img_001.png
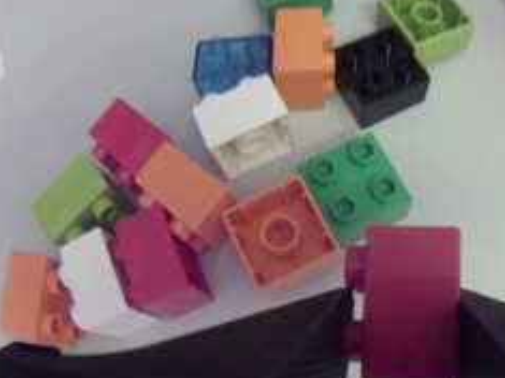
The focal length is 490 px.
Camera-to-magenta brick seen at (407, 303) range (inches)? Around 3.4 inches.
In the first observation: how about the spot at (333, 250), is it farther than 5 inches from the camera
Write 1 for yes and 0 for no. 1
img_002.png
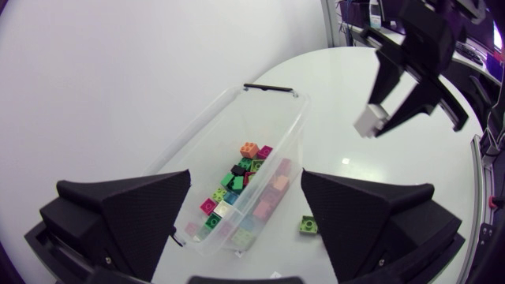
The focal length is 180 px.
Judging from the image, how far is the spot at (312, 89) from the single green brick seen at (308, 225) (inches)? Around 18.1 inches.
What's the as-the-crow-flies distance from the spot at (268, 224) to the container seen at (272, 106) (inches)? Around 9.1 inches.
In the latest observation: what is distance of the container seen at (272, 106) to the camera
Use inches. Around 13.4 inches.
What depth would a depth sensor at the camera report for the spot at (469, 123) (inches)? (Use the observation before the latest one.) Around 7.6 inches.
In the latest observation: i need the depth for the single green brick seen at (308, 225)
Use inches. Around 10.8 inches.
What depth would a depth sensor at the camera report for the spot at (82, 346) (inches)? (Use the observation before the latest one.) Around 7.4 inches.
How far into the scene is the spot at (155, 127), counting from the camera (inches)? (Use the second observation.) Around 19.7 inches.
